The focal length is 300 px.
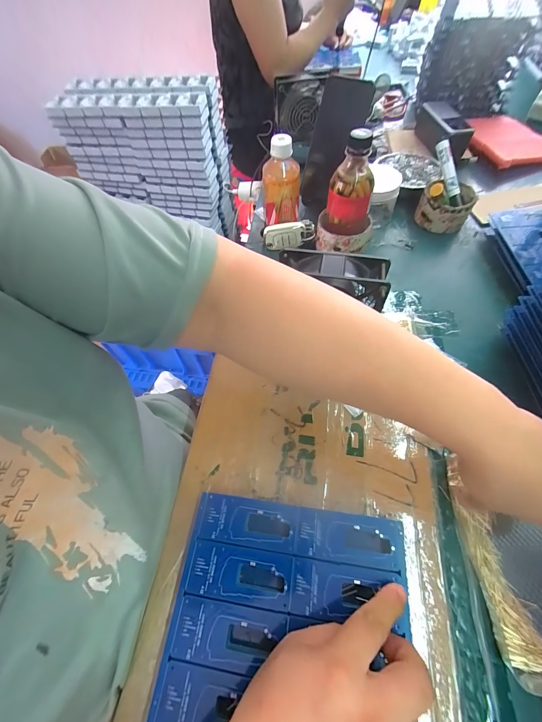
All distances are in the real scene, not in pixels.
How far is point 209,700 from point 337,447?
0.225 metres

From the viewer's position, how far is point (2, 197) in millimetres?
159

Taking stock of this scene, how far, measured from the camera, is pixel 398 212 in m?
0.519

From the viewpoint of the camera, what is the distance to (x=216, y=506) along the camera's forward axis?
0.288 metres

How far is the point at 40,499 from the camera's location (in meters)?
0.205

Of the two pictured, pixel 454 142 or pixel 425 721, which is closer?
pixel 425 721

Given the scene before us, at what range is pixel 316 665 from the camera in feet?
0.600

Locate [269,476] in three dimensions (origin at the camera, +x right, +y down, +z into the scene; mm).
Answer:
(-2, 124, 317)

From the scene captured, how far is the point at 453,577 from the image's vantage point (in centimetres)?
26.6

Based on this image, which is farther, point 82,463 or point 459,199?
point 459,199

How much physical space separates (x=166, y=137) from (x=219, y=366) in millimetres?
549

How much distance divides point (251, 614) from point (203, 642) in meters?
0.043

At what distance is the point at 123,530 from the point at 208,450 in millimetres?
115

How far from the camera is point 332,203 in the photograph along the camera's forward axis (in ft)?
1.400

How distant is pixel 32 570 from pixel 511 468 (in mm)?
336

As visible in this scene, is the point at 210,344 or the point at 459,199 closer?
the point at 210,344

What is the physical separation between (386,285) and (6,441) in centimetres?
32.2

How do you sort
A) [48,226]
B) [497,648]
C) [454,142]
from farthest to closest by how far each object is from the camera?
[454,142]
[497,648]
[48,226]

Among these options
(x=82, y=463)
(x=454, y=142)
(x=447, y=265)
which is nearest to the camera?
(x=82, y=463)

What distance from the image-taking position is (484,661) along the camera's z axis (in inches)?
9.36

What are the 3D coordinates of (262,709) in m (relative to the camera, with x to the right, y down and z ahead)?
(-0.005, 0.207, 0.175)

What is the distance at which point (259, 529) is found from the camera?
0.906ft

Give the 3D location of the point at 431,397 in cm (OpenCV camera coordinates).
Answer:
(10.9, 2.5, 20.1)
